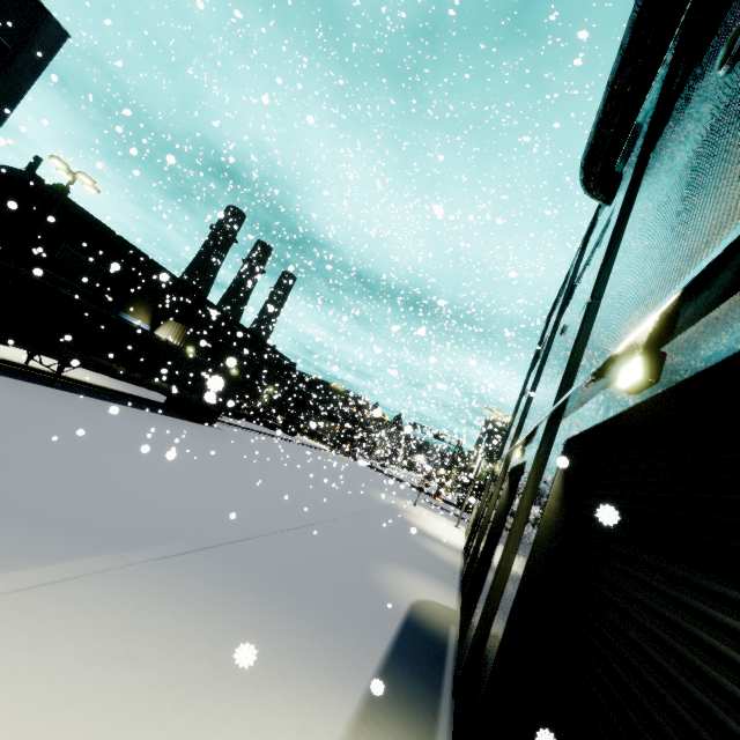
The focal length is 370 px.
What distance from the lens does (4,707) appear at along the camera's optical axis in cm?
296

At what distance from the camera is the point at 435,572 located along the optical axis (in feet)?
42.6

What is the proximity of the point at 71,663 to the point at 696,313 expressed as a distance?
6.22 metres

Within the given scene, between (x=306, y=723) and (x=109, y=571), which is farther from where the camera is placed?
(x=109, y=571)

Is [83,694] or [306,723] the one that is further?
[306,723]

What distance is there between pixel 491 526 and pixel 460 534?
15.3 meters

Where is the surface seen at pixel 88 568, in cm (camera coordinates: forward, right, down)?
(503, -383, 269)

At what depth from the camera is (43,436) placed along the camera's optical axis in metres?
10.0

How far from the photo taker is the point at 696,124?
4879 millimetres

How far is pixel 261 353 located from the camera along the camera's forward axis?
56562 mm

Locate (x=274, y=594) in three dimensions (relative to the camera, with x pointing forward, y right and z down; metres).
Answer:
(6.61, -1.70, 4.01)

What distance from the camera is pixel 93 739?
9.92 feet

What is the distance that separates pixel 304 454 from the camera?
1399 inches

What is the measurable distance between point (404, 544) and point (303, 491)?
557 cm

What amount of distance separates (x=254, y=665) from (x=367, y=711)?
5.12 ft

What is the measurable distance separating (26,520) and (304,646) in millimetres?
4919

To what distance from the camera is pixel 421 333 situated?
22.0 ft

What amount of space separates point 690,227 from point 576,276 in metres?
13.4

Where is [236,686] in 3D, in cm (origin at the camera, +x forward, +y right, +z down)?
(420, -152, 359)

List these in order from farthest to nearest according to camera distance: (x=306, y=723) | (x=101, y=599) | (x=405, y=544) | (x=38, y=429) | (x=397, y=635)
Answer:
(x=405, y=544) → (x=38, y=429) → (x=397, y=635) → (x=101, y=599) → (x=306, y=723)

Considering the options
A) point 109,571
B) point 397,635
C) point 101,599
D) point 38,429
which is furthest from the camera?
point 38,429

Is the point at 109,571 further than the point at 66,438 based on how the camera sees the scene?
No

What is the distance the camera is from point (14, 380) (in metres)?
14.5
